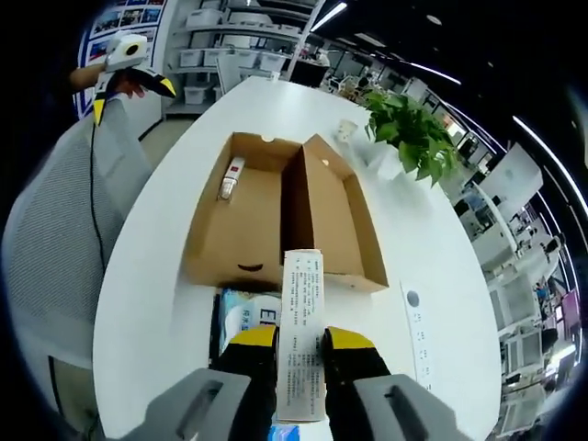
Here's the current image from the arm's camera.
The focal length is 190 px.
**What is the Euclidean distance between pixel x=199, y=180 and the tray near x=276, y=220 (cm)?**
18.9 centimeters

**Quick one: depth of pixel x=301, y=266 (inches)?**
5.2 inches

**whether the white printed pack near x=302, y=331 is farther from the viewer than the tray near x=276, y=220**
nope

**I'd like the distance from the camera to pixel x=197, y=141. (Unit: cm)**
42.4 centimeters

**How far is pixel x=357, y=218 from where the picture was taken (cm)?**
40.3 centimeters

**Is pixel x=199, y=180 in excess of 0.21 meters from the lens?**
yep

